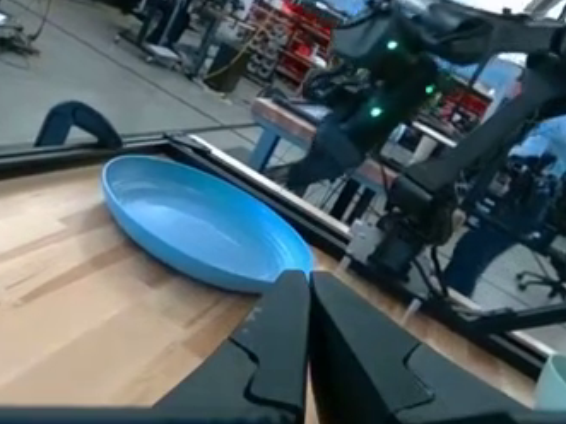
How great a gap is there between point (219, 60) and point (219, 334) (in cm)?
466.4

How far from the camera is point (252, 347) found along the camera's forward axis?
0.072 meters

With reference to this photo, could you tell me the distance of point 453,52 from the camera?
0.586 m

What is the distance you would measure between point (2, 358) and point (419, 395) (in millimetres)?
332

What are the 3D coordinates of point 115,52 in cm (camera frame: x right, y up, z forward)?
(-149.4, 142.2, 484.4)

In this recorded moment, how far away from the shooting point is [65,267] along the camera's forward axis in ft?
1.462

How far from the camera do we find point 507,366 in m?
0.719

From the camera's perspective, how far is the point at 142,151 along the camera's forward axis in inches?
30.36

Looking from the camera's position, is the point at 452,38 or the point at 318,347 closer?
the point at 318,347

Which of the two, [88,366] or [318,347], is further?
[88,366]

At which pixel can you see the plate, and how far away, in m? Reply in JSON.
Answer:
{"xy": [202, 219], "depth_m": 0.674}

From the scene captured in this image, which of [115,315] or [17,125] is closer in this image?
[115,315]

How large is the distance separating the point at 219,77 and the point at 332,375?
4.933 m

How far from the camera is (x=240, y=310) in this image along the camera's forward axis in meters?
0.521

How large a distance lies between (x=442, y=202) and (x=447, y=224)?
0.106 ft

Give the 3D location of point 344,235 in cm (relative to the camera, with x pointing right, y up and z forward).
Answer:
(9.0, -3.4, 82.6)

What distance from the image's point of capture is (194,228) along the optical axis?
63.9 cm

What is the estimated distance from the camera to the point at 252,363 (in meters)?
0.068
